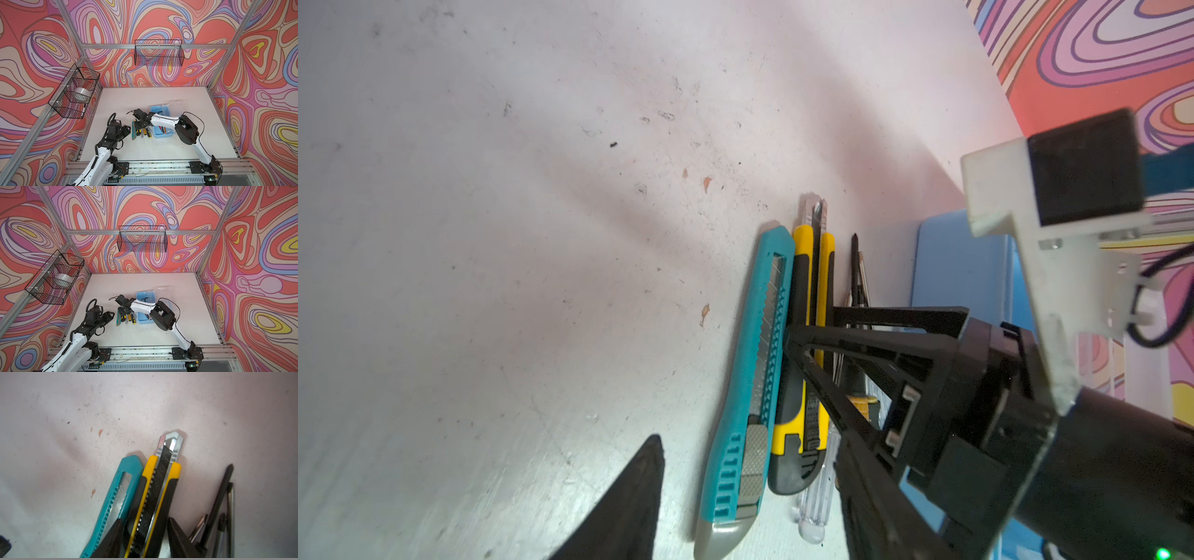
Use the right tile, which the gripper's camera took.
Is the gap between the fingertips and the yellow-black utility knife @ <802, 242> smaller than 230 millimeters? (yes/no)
Yes.
